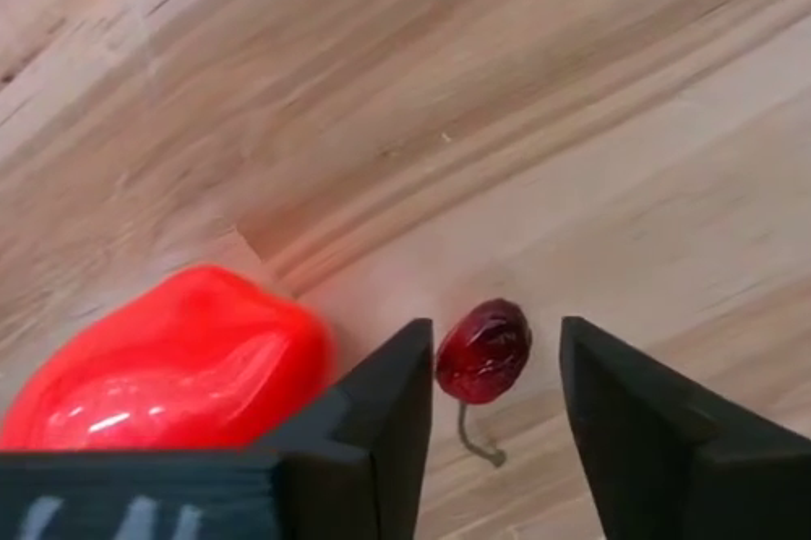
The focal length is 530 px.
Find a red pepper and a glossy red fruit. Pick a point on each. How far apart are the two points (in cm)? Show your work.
Red pepper: at (190, 370), depth ≈ 8.7 cm
Glossy red fruit: at (485, 346), depth ≈ 11.2 cm
Gap in the image plane ≈ 5.0 cm
Depth gap = 11.2 - 8.7 = 2.5 cm
Total distance = √(gap in the image plane² + depth gap²) = √(5.0² + 2.5²) = 5.6 cm
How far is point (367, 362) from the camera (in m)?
0.08
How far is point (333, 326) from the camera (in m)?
0.13
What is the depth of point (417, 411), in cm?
8.4
